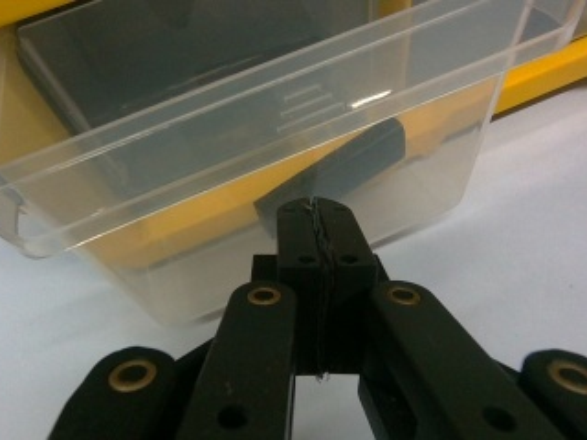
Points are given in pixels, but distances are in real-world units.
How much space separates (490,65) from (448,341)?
6.5cm

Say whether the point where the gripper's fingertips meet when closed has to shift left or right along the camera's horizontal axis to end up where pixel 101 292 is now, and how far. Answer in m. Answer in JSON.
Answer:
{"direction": "left", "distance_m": 0.088}

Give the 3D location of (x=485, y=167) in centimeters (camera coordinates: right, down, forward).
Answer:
(8.4, -2.3, 18.0)

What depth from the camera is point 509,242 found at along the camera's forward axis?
158 mm

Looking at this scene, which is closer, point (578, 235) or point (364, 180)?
point (364, 180)

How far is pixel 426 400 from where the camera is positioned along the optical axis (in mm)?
54

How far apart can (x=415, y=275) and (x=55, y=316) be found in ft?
0.49

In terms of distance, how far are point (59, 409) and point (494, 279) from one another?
16.8 centimetres

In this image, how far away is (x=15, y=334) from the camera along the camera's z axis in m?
0.16

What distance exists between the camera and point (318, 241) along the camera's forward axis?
0.09 metres

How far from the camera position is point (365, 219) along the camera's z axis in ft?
0.47

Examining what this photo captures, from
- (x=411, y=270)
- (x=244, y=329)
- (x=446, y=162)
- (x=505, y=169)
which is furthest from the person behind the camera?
(x=505, y=169)

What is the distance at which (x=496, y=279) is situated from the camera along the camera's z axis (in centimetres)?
15.0

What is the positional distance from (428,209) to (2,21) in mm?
148

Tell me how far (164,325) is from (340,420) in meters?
0.07

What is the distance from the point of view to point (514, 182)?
0.568 feet

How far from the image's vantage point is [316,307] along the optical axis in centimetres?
8.0

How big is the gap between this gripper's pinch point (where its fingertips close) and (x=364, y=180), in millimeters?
25

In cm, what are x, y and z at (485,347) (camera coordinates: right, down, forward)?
(6.4, 4.3, 13.7)

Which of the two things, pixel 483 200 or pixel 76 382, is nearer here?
pixel 76 382

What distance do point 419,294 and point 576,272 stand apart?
10.7cm

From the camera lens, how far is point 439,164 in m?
0.13

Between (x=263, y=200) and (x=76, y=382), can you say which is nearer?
(x=263, y=200)

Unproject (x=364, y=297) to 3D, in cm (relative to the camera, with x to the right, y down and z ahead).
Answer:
(1.4, 1.5, 8.0)

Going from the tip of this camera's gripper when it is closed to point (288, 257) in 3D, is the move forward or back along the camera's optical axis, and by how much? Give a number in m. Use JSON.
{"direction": "back", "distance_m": 0.032}

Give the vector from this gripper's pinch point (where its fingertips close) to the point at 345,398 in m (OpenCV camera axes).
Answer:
(0.013, 0.052, 0.019)

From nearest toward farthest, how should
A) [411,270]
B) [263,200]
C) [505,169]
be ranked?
[263,200] → [411,270] → [505,169]
